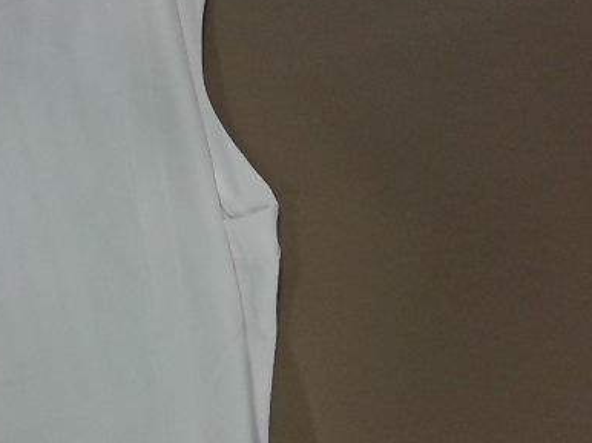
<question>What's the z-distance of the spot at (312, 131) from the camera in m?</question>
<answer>around 0.380 m</answer>
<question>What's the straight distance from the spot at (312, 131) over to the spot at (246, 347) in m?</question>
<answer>around 0.125 m</answer>
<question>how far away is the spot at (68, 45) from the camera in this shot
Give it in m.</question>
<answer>around 0.418 m</answer>
